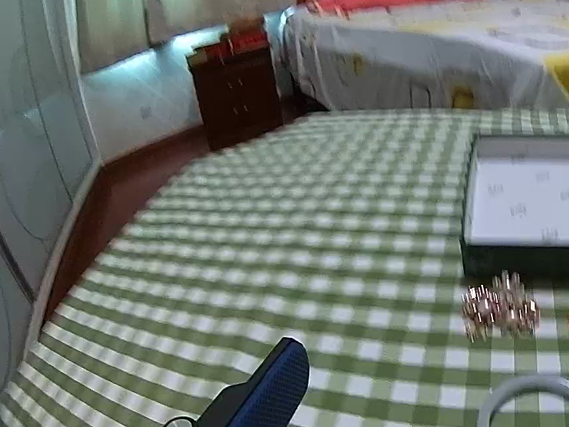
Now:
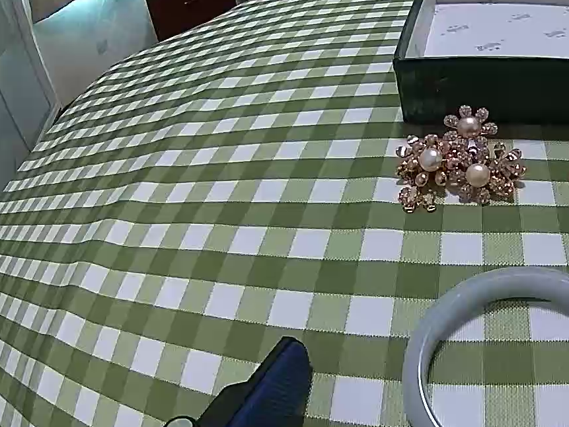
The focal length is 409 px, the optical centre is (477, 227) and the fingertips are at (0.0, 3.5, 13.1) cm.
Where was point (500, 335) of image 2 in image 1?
[523, 409]
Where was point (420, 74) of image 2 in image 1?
[478, 251]
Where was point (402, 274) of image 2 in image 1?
[469, 375]
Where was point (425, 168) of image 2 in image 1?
[480, 313]
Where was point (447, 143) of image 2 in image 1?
[493, 295]
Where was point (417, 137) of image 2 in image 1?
[474, 290]
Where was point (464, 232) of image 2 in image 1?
[504, 353]
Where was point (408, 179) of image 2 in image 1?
[470, 319]
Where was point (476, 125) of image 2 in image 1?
[511, 286]
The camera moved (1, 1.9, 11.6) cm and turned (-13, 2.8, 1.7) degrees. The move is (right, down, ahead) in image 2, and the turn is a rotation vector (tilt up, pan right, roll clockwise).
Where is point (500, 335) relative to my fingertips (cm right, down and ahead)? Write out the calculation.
In image 1: (523, 409)
Lens distortion: too large to triangulate
Depth ≈ 12.1 cm
Right of the camera = (x − centre x) × depth / focal length = (500 − 477) × 12.1 / 409 = 0.7 cm
Down from the camera = (y − centre y) × depth / focal length = (335 − 227) × 12.1 / 409 = 3.2 cm
Offset = (right, down, depth) − fingertips = (0.7, 3.2, 12.1) − (0.0, 3.5, 13.1) = (0.7, -0.3, -1.0) cm
Between the fingers? yes
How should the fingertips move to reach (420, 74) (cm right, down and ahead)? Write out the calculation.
In image 1: (478, 251)
Lens distortion: too large to triangulate
Depth ≈ 17.1 cm
Right of the camera ≈ -2.5 cm
Down from the camera ≈ -6.8 cm
Offset = (right, down, depth) − fingertips = (-2.5, -6.8, 17.1) − (0.0, 3.5, 13.1) = (-2.5, -10.3, 4.0) cm
Between the fingers? no
